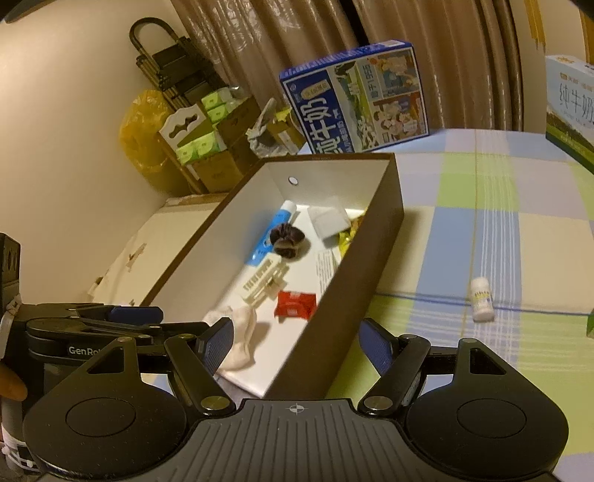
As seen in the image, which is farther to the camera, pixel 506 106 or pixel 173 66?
pixel 173 66

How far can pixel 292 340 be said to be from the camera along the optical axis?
0.351 meters

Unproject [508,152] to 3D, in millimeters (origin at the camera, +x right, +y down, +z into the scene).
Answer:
(426, -208, 411)

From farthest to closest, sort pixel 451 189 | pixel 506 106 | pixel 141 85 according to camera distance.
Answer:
pixel 141 85 → pixel 506 106 → pixel 451 189

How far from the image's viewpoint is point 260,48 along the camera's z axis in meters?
1.324

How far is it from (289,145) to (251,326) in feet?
3.140

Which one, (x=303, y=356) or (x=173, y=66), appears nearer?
(x=303, y=356)

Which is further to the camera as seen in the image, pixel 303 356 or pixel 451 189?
pixel 451 189

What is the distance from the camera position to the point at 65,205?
3.635ft

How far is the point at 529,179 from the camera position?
1.153 ft

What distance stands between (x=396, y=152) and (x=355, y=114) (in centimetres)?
12.1

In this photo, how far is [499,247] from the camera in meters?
0.312

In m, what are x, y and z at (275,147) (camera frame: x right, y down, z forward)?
(-0.097, -0.491, 1.183)

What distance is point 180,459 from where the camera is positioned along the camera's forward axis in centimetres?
3.7

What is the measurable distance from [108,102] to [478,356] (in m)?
1.835

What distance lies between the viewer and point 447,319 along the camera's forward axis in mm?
289

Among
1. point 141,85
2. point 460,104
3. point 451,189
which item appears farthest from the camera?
point 141,85

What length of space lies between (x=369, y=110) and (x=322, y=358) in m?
0.483

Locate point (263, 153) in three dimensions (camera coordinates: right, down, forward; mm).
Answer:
(-147, -452, 1165)

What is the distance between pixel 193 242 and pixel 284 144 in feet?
2.887

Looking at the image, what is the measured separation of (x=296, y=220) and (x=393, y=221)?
0.194m

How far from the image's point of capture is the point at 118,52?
1078mm

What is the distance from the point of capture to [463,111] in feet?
3.834
